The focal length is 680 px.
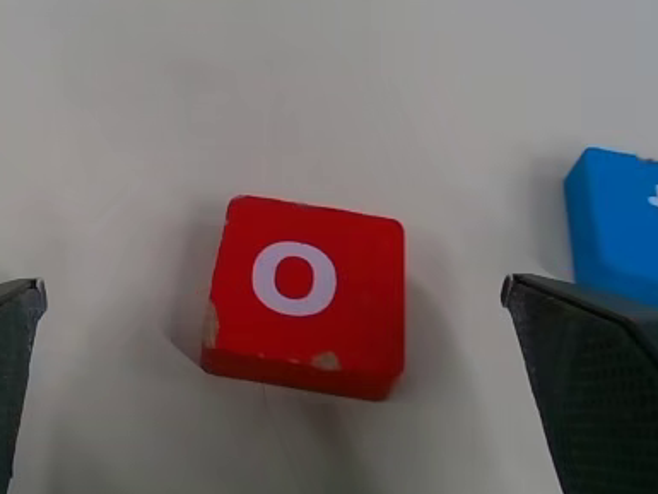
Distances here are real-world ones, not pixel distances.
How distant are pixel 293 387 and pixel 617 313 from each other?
0.052 metres

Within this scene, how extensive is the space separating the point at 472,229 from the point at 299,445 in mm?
57

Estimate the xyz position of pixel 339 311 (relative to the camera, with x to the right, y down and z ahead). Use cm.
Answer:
(0.1, 1.1, 11.1)

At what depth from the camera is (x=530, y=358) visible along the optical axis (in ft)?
0.333

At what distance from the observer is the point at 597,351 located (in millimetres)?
81

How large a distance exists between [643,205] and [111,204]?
10.3 centimetres

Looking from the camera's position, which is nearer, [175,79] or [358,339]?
[358,339]

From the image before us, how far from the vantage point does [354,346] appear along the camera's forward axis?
108mm

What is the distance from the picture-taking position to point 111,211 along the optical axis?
0.127m

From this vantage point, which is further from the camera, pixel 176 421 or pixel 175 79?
pixel 175 79

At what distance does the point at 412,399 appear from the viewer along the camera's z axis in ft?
0.380

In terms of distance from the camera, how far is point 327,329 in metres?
0.109

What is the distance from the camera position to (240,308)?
0.109m

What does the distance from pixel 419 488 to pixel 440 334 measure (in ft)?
0.094

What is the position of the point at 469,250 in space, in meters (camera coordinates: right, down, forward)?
(0.027, 0.001, 0.136)

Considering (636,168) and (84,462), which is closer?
(84,462)

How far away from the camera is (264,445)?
107 millimetres

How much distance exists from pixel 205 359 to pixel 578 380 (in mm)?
55

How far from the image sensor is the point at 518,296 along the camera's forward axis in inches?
4.15

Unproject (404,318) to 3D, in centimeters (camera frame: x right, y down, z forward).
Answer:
(1.2, 1.2, 11.3)

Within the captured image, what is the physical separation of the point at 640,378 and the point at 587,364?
0.033 feet
